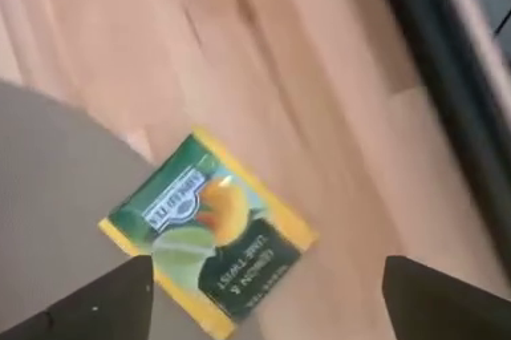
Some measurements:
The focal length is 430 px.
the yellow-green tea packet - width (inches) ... 2.9
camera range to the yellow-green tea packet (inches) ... 7.7
